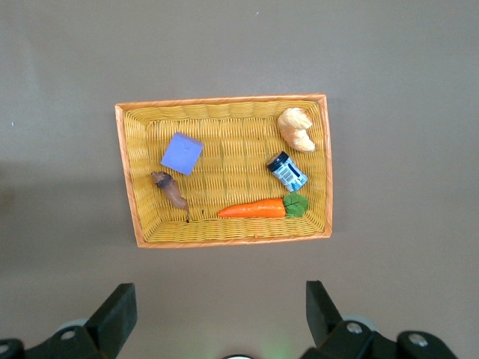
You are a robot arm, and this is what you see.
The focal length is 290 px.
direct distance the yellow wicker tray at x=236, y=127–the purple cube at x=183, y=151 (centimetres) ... 12.5
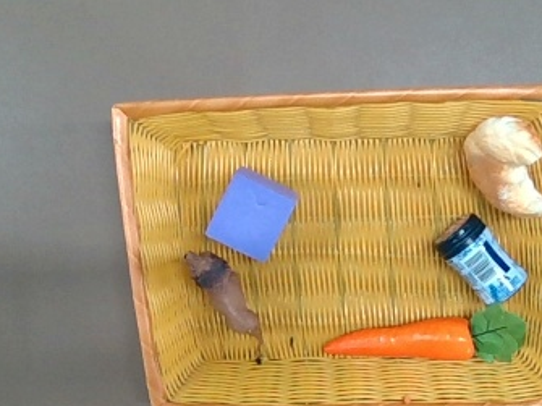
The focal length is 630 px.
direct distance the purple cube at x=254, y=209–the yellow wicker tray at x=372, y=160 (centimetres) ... 12.7
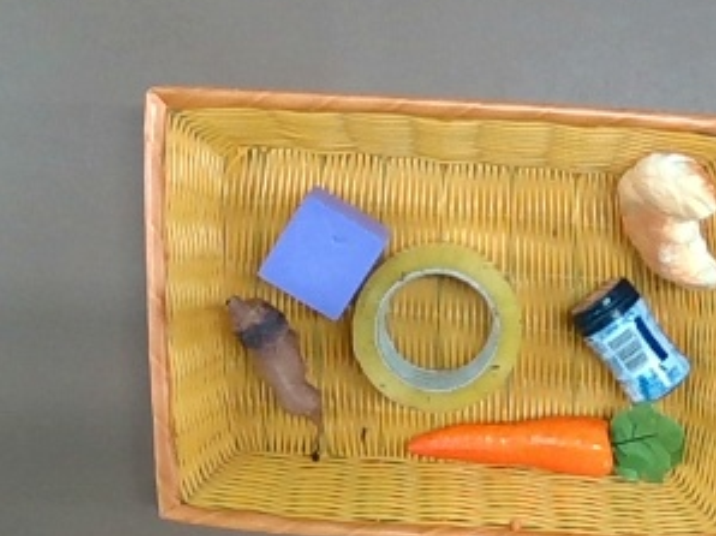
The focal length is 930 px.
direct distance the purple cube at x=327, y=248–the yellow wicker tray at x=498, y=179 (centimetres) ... 13.3
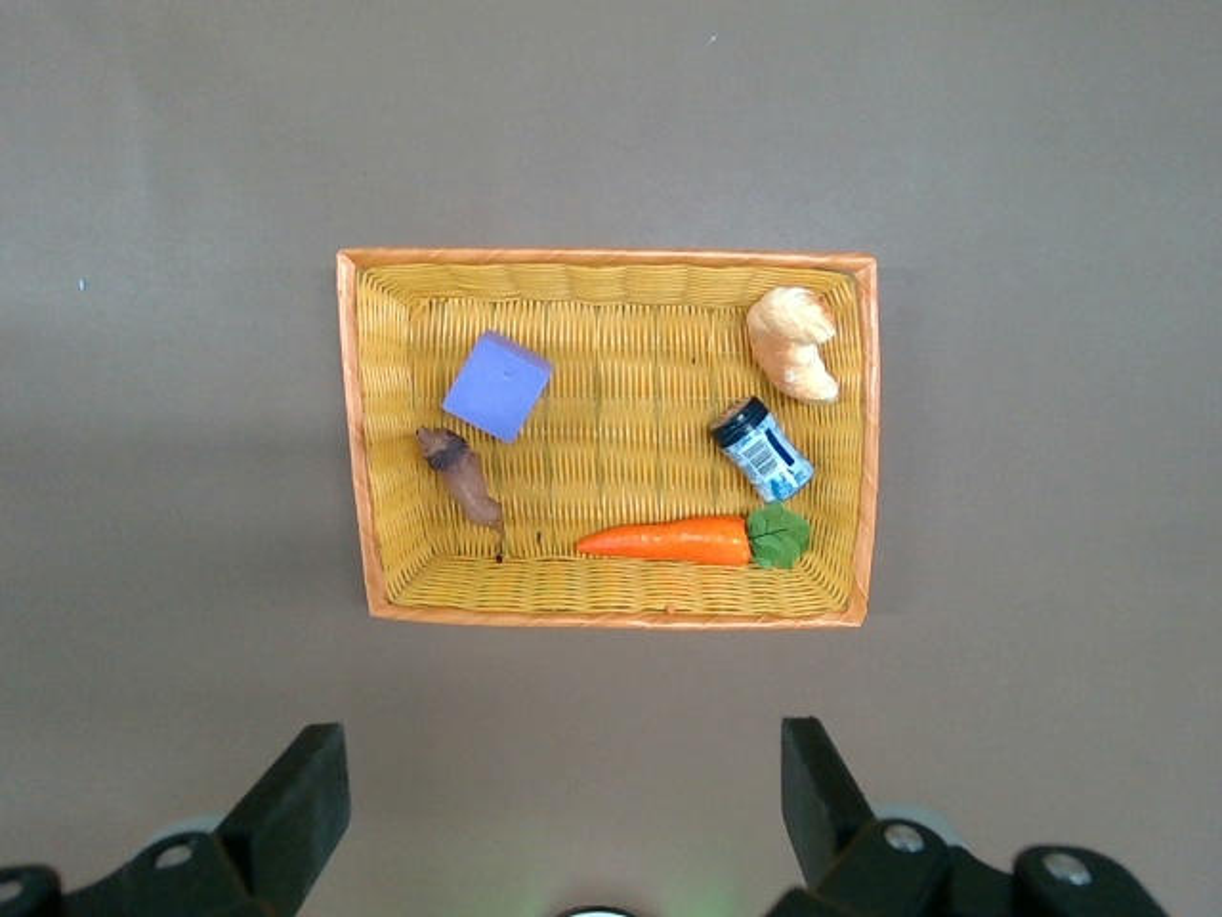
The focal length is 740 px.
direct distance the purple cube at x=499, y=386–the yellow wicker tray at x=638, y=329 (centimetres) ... 12.8
